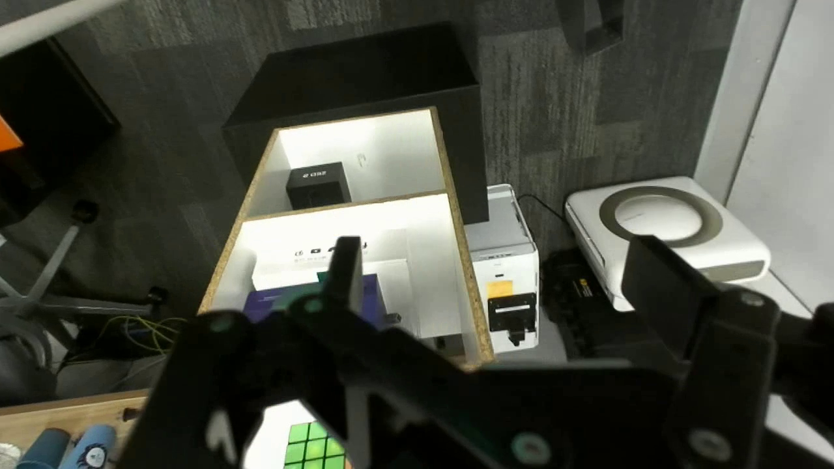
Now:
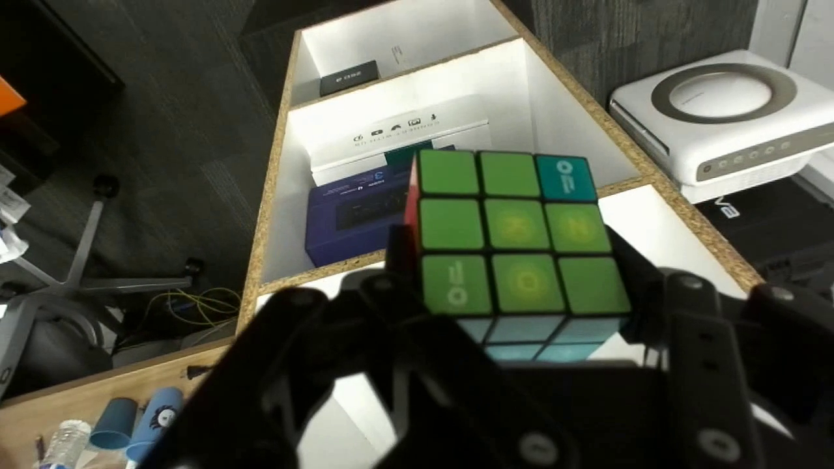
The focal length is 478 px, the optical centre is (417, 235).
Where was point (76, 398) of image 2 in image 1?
[11, 423]
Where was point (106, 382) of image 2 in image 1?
[43, 413]
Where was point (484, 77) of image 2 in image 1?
[414, 217]
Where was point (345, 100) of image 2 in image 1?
[292, 220]
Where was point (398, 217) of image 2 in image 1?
hidden
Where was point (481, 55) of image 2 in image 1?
[410, 201]
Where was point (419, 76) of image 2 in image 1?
[358, 209]
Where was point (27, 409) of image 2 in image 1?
out of view
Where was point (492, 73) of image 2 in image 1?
[421, 215]
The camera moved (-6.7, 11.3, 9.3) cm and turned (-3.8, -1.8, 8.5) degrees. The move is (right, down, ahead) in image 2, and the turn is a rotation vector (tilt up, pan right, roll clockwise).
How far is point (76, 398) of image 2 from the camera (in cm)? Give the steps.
Same point in image 1: (11, 423)
Lens distortion: small
Corrected for the turn = (11, 423) rotated by (3.8, 1.8, -8.5) degrees = (74, 437)
Shift in y = 437 - 398 = 39 px
Pixels from centre = 437 - 235 = 202 px
Depth = (focal length * move down - pixels from centre * move ahead) / shift = (478 * 11.3 - 202 * 9.3) / 39 = (5401.4 - 1878.6) / 39 = 3522.8 / 39 = 90.3 cm
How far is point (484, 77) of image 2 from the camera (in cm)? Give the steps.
Same point in image 1: (414, 217)
Lens distortion: small
Corrected for the turn = (414, 217) rotated by (3.8, 1.8, -8.5) degrees = (424, 185)
Shift in y = 185 - 77 = 108 px
Pixels from centre = 185 - 235 = -50 px
Depth = (focal length * move down - pixels from centre * move ahead) / shift = (478 * 11.3 - (-50) * 9.3) / 108 = (5401.4 - (-465)) / 108 = 5866.4 / 108 = 54.3 cm
